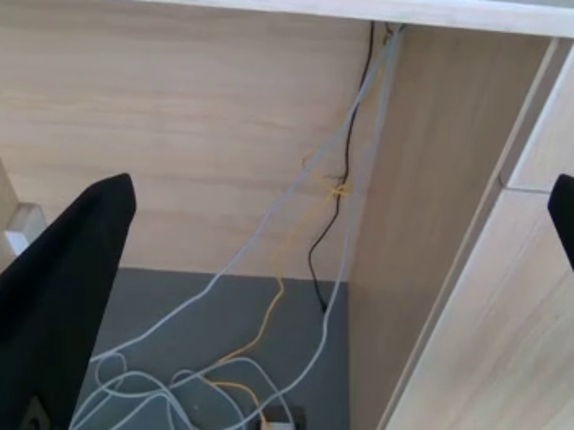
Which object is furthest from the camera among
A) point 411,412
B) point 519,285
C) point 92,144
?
point 92,144

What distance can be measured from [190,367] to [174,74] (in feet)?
2.060

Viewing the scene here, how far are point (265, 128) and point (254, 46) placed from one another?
167 mm

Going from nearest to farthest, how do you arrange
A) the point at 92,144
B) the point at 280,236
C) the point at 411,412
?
the point at 411,412 → the point at 92,144 → the point at 280,236

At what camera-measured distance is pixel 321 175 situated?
1084 millimetres

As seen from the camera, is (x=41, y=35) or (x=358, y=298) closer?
(x=41, y=35)

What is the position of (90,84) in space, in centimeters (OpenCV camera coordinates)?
(-34.8, -23.3, 98.2)

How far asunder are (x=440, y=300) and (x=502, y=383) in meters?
0.158

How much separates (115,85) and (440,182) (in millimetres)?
640

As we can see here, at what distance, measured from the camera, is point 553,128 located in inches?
14.53

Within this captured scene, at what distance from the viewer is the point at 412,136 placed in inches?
28.99

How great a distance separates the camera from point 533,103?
38.6 centimetres

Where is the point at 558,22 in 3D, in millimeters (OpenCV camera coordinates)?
(152, -108, 298)

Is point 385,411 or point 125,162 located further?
point 125,162

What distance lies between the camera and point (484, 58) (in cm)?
48.7

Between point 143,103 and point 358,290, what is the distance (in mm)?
554

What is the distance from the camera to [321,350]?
48.02 inches

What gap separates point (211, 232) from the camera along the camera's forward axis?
124.4 centimetres

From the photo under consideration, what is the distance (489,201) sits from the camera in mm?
453

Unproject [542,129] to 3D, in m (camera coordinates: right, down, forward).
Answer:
(0.179, -0.059, 0.373)

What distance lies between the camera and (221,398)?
1155mm

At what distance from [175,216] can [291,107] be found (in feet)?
1.301
